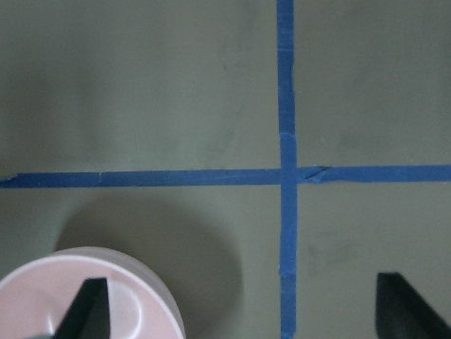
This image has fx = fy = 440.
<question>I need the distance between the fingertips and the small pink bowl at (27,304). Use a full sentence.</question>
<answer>The Euclidean distance from the gripper fingertips to the small pink bowl is 163mm.</answer>
